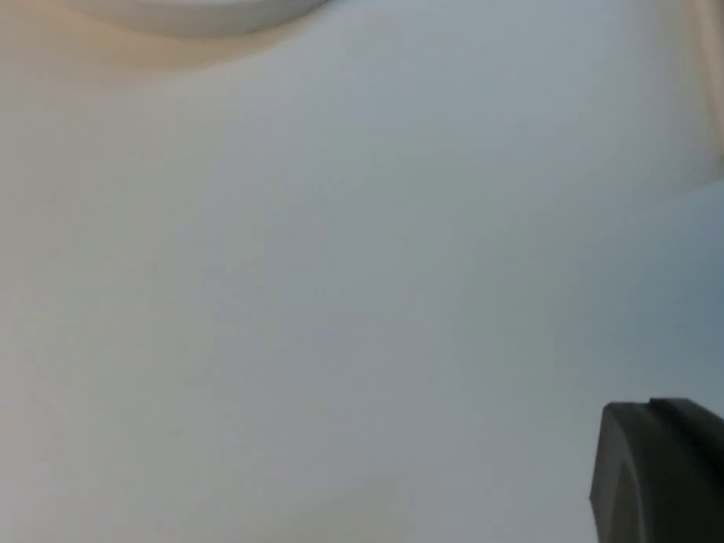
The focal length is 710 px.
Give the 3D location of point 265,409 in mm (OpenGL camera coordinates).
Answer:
(-26, -37, -190)

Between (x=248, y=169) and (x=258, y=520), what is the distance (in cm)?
9.3

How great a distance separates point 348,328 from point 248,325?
27 mm

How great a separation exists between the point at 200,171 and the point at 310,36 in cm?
4.4

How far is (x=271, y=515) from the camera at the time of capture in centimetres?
19.2

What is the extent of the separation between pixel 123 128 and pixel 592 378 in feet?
0.493

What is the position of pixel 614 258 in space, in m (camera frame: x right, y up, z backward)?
(0.077, 0.004, -0.215)

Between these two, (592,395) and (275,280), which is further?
(592,395)

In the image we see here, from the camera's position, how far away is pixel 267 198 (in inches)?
7.34

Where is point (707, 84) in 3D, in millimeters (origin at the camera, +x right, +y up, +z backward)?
(106, 57, -217)

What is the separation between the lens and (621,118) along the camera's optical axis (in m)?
0.211

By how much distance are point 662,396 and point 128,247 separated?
165 millimetres

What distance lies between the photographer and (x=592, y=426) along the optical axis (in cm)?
21.6

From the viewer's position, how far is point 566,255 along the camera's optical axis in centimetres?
21.1

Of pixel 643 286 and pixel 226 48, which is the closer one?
pixel 226 48

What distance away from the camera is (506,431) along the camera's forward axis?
8.20 inches

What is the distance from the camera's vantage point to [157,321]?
0.183 meters

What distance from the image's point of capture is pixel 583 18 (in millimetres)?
203

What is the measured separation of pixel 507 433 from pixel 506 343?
27 mm

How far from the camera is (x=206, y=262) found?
18.5 cm
